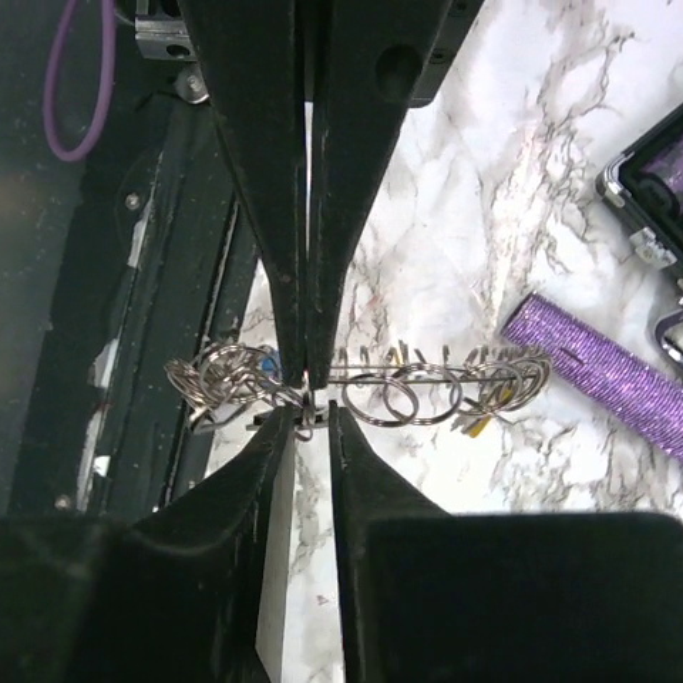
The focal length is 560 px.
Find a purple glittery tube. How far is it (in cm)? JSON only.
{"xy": [670, 416], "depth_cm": 33.8}
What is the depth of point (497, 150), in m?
0.394
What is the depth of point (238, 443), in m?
0.418
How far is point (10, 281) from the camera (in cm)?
44.4
